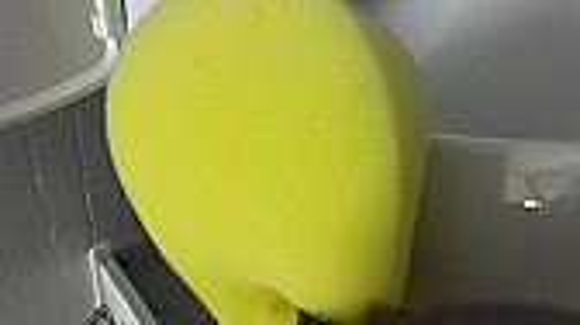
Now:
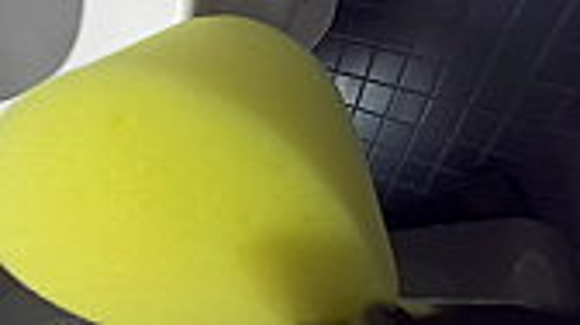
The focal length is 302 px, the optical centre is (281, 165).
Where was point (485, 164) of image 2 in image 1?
out of view
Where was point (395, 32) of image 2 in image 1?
out of view
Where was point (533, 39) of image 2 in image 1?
out of view
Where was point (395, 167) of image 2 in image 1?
out of view
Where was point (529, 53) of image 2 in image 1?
out of view
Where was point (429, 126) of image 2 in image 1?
out of view
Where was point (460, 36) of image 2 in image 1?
out of view
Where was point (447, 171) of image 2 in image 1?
out of view
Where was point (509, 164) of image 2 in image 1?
out of view
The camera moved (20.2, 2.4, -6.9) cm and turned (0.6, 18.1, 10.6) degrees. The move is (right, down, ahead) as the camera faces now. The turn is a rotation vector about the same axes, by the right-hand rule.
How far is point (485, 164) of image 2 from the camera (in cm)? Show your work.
Same point in image 1: out of view, so can't triangulate
Estimated depth ≈ 49.4 cm
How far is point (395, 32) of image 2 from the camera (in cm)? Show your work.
Same point in image 1: out of view, so can't triangulate
Estimated depth ≈ 46.9 cm
